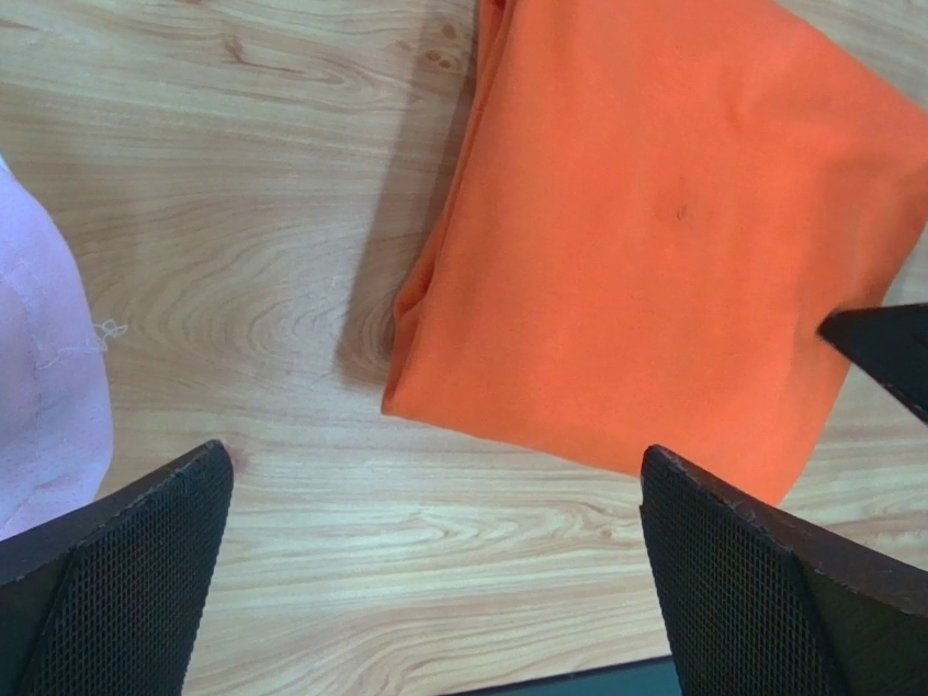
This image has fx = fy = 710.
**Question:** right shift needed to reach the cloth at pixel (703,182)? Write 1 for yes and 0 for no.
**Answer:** 1

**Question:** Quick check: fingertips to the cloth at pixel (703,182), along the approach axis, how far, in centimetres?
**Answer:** 15.9 centimetres from the fingertips.

